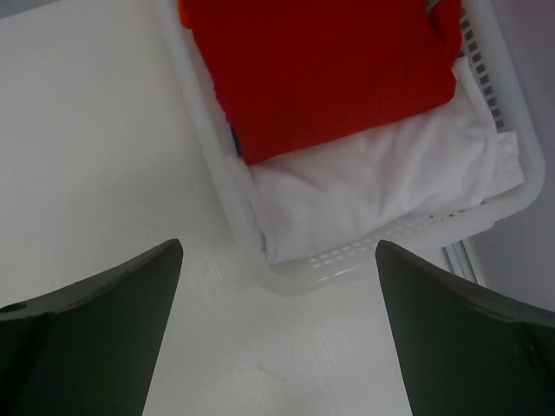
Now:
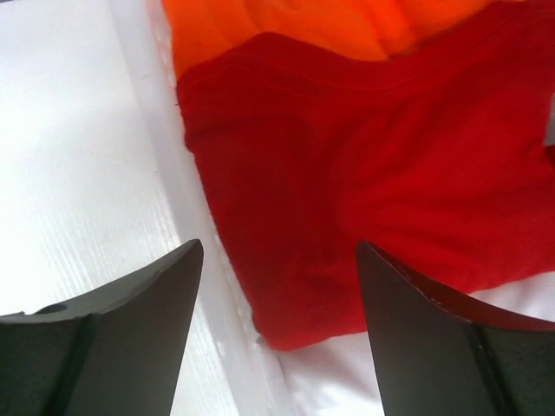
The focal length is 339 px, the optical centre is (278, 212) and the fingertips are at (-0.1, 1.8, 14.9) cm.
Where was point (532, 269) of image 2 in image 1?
[431, 103]
